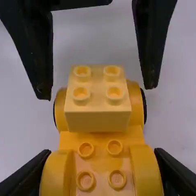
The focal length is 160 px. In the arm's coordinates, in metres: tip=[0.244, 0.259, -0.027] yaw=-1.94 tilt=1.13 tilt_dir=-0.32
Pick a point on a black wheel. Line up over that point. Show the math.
Black wheel: pixel (145, 108)
Spot straight below the gripper: (103, 158)
Offset right in the picture ≈ 0.028 m
Offset up in the picture ≈ 0.030 m
Picture right, in the arm's axes = (cos(yaw), sin(yaw)) = (cos(-1.94), sin(-1.94)) = (-0.361, -0.933)
Picture up, in the arm's axes = (-sin(yaw), cos(yaw)) = (0.933, -0.361)
Move = offset right × picture right + offset up × picture up = 0.028 × (-0.361, -0.933) + 0.030 × (0.933, -0.361) = (0.018, -0.037) m
Target = tip + move = (0.244, 0.259) + (0.018, -0.037) = (0.262, 0.222) m
Distance to move = √(0.018² + (-0.037)²) = 0.041 m
Lined up before the move (within 0.02 m)? 0.041 ≥ 0.02, so no
